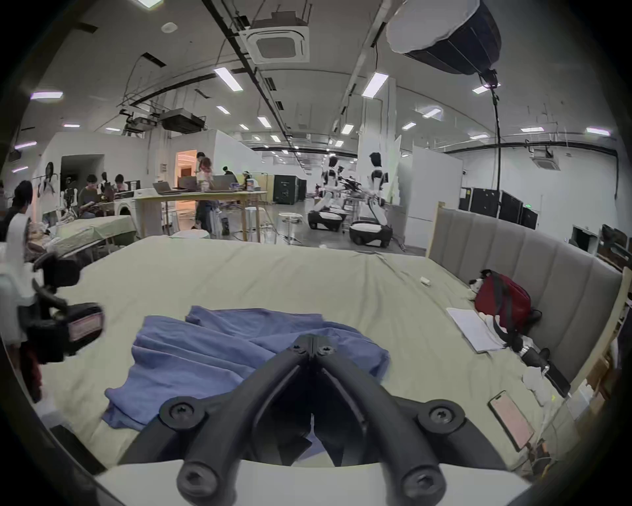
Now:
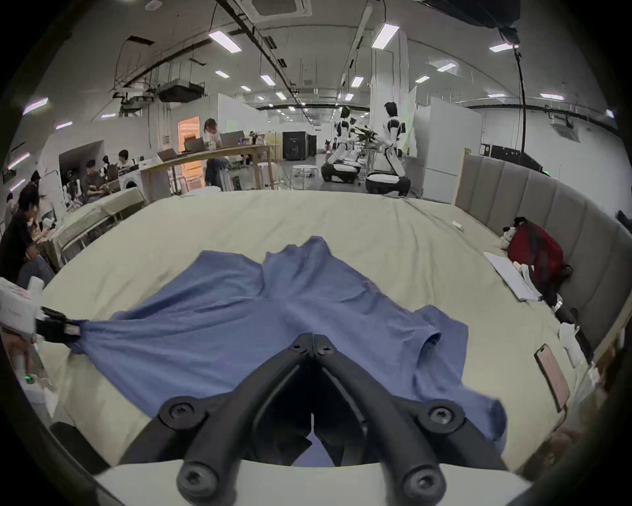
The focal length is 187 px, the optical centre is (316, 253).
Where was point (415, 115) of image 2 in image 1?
[399, 164]
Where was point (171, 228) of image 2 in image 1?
[159, 271]
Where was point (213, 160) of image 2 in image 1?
[204, 201]
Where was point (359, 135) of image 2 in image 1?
[345, 185]
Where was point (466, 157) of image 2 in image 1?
[439, 211]
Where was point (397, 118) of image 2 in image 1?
[381, 168]
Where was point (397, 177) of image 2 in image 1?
[379, 226]
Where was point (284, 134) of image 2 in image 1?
[276, 177]
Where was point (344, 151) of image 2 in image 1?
[331, 199]
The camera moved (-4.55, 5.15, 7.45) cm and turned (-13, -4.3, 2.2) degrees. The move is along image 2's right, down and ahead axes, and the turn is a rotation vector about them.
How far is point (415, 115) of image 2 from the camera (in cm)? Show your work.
In image 1: (399, 164)
Lens distortion: too large to triangulate
Depth ≈ 248.2 cm
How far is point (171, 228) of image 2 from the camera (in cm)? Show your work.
In image 1: (159, 271)
Lens distortion: too large to triangulate
Depth ≈ 56.6 cm
